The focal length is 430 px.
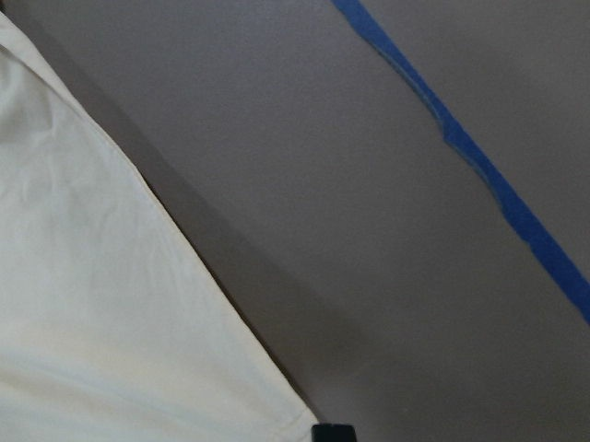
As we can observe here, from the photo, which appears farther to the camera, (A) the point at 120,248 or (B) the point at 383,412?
(A) the point at 120,248

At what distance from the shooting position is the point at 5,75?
251 millimetres

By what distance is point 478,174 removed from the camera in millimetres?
188

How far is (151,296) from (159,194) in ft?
0.176

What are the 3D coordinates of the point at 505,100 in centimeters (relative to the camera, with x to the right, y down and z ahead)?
(9.2, -5.2, 18.7)

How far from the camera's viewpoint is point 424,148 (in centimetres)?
19.5

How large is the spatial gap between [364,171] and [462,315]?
78mm

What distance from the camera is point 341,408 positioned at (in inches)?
7.77

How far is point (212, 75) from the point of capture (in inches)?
8.75

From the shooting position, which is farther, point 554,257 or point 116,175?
point 116,175

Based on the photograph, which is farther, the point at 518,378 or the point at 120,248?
the point at 120,248

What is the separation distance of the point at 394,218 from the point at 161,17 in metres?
0.165

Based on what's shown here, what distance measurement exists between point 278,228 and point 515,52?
0.437ft

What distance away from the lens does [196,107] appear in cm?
22.3

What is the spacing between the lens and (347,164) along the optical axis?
20.3 cm

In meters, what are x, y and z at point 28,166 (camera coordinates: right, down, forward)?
(-0.155, -0.031, 0.245)

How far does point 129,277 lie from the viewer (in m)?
0.226

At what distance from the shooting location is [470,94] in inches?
7.52

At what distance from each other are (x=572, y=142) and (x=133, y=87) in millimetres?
217

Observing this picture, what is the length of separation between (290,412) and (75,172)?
17.2 centimetres

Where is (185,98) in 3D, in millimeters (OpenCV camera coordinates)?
(-58, -64, 225)
